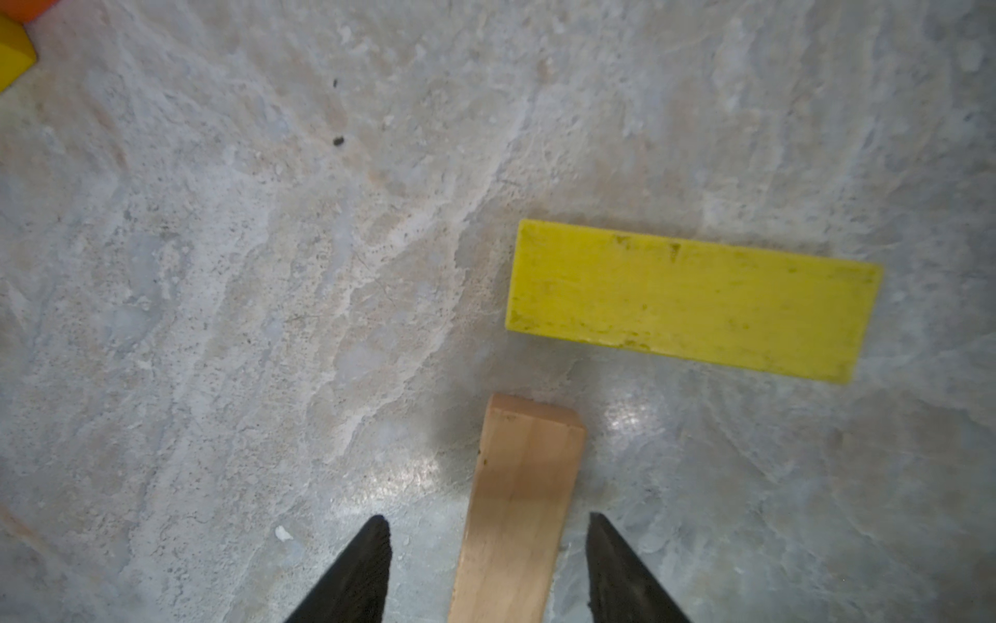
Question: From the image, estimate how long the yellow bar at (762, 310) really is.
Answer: ~9.2 centimeters.

